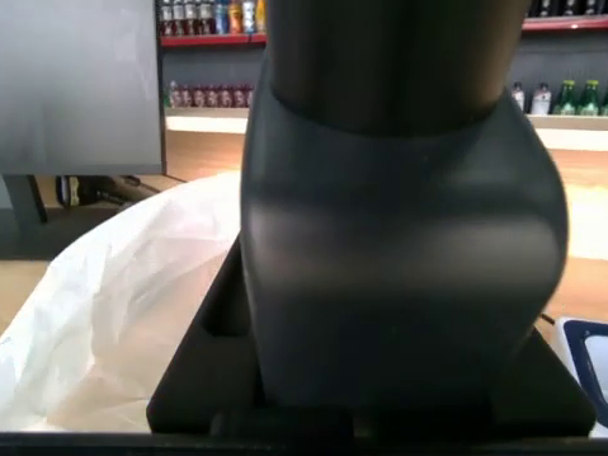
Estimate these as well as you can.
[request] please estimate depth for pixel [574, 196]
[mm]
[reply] 496 mm
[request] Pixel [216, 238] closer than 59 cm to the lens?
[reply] yes
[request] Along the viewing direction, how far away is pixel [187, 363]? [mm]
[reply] 76 mm
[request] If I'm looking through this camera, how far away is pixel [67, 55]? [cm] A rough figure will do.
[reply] 53 cm
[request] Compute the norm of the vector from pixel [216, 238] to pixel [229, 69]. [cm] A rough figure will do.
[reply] 195 cm
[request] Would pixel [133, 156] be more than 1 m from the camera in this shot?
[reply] no
